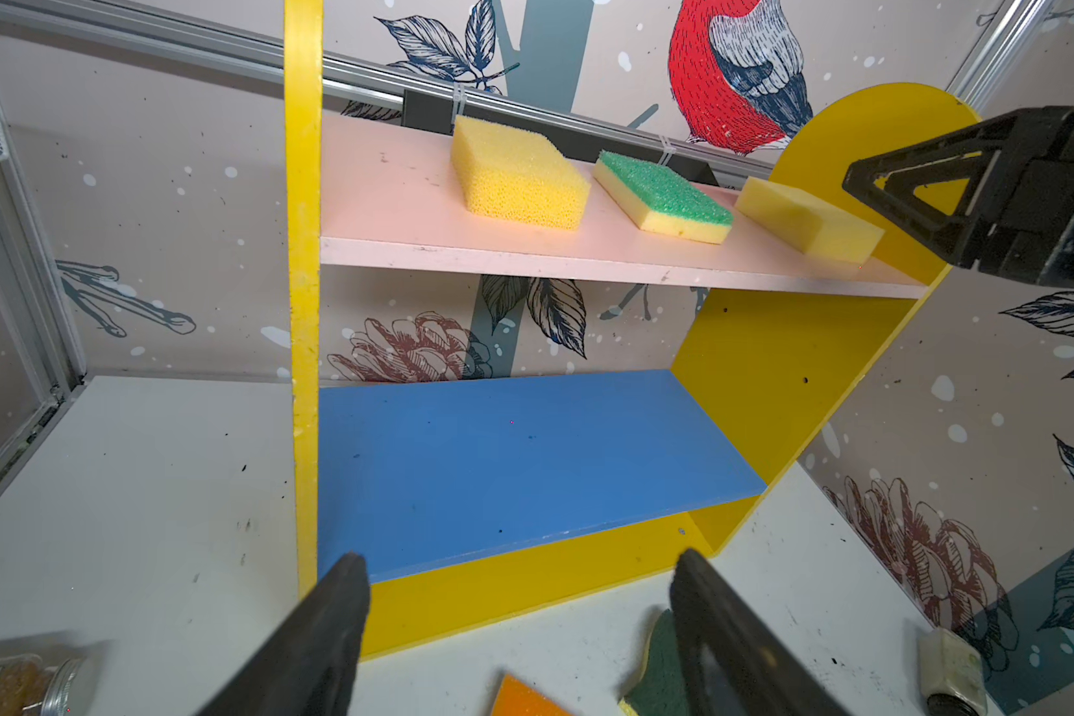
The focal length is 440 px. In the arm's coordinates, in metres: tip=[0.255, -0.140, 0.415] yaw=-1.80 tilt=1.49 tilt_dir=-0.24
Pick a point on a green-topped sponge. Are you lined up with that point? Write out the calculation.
Green-topped sponge: pixel (659, 200)
Spot straight below the gripper: below the image
Error right in the image ≈ 0.097 m
Error up in the image ≈ 0.240 m
Image right, in the arm's axes = (cos(yaw), sin(yaw)) = (cos(-1.80), sin(-1.80)) = (-0.227, -0.974)
Image up, in the arm's axes = (-sin(yaw), cos(yaw)) = (0.974, -0.227)
Move = error right · image right + error up · image up = 0.097 · (-0.227, -0.974) + 0.240 · (0.974, -0.227) = (0.212, -0.149) m
Target = tip + move = (0.255, -0.140) + (0.212, -0.149) = (0.467, -0.289) m
Length of the move = √(0.212² + (-0.149)²) = 0.259 m
Lined up (within 0.02 m)? 0.259 ≥ 0.02, so no
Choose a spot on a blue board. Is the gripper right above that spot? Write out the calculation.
Blue board: pixel (474, 470)
Spot straight below the gripper: below the image
Error right in the image ≈ 0.026 m
Error up in the image ≈ 0.248 m
Image right, in the arm's axes = (cos(yaw), sin(yaw)) = (cos(-1.80), sin(-1.80)) = (-0.227, -0.974)
Image up, in the arm's axes = (-sin(yaw), cos(yaw)) = (0.974, -0.227)
Move = error right · image right + error up · image up = 0.026 · (-0.227, -0.974) + 0.248 · (0.974, -0.227) = (0.236, -0.082) m
Target = tip + move = (0.255, -0.140) + (0.236, -0.082) = (0.491, -0.222) m
Length of the move = √(0.236² + (-0.082)²) = 0.250 m
Lined up (within 0.02 m)? 0.250 ≥ 0.02, so no
